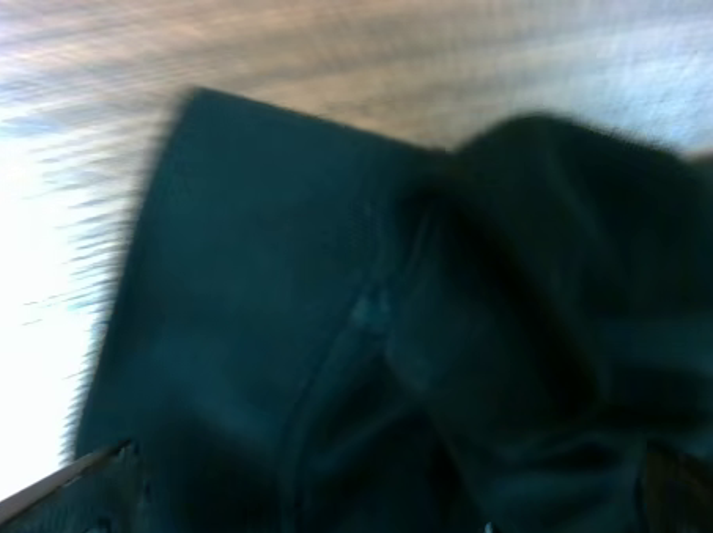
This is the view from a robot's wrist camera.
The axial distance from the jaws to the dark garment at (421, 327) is 2.5 in.
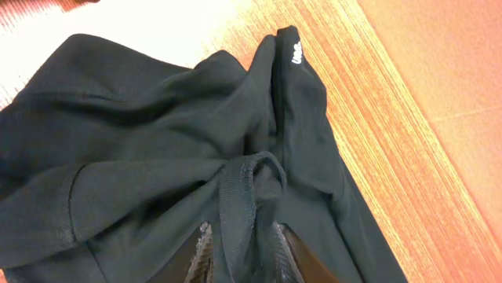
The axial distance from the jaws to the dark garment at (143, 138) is 3.7 in.
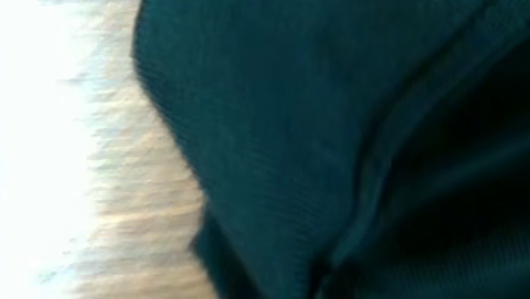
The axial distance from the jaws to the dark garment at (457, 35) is 1.1 in.
